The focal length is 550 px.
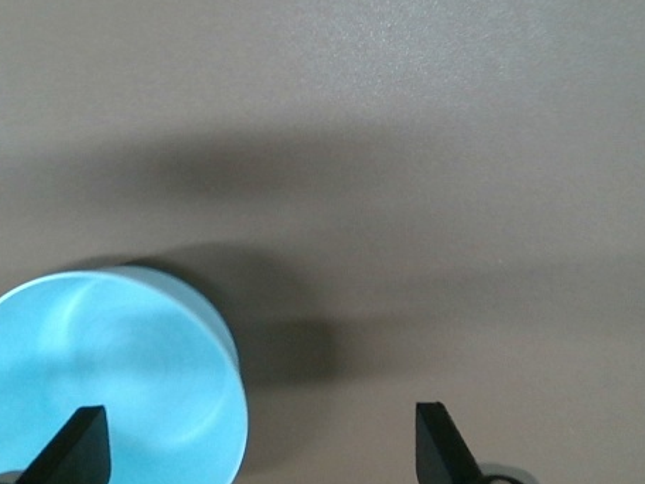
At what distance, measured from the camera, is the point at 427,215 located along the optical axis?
243 mm

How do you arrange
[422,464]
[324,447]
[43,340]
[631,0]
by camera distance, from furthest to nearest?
[324,447], [43,340], [631,0], [422,464]

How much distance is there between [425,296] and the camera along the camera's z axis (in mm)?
253

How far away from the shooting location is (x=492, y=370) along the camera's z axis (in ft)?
0.859

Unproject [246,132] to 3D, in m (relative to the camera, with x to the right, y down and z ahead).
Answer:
(-0.033, -0.048, 0.235)

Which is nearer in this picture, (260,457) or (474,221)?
(474,221)

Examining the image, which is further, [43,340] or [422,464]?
[43,340]

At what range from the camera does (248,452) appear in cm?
27.9

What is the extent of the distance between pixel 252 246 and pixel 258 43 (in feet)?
0.292

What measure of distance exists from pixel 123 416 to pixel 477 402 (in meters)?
0.172

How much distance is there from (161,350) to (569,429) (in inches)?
7.83

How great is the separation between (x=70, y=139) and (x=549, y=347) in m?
0.238

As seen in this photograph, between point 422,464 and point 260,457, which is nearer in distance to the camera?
point 422,464

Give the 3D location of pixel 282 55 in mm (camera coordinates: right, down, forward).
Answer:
(-17, -78, 226)

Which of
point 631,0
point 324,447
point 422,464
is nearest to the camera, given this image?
point 422,464

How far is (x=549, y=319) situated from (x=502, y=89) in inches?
4.15

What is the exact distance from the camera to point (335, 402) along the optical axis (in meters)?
0.269

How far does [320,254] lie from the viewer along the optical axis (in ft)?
0.817

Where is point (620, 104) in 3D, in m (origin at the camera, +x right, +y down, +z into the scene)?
(0.123, -0.057, 0.228)

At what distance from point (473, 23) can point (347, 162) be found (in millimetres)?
76

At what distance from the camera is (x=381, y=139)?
235 millimetres

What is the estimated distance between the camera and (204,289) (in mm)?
256

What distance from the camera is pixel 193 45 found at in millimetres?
226
